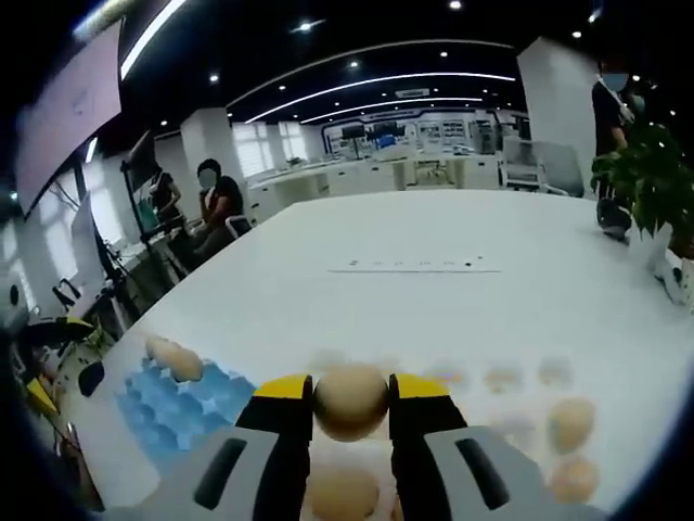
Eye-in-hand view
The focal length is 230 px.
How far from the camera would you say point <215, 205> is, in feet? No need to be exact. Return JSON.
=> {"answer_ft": 6}
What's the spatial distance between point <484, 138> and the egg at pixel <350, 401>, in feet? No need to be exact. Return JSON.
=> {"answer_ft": 11}
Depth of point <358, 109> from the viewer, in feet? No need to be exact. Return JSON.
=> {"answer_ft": 17}
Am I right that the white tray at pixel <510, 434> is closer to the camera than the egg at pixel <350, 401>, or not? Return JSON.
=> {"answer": false}
